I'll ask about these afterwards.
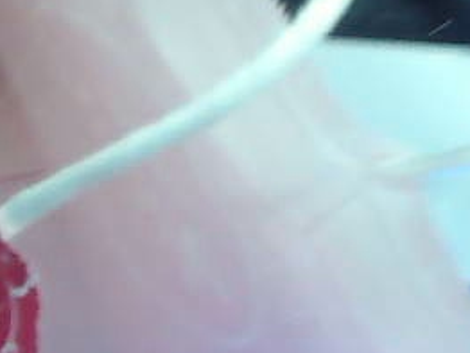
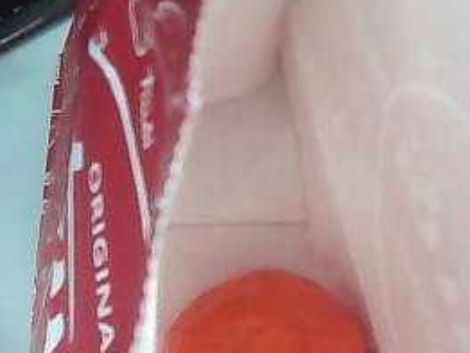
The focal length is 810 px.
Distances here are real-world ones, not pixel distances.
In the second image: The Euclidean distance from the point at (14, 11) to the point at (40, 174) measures 7.2 centimeters.
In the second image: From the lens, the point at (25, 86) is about 36.3 centimeters away.
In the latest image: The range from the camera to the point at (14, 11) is 34.7 centimeters.
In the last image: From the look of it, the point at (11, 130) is 35.8 centimeters from the camera.
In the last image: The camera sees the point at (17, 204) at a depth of 35.0 centimeters.
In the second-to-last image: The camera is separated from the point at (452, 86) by 51.4 centimeters.
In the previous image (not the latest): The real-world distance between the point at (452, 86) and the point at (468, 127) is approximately 2.9 centimeters.
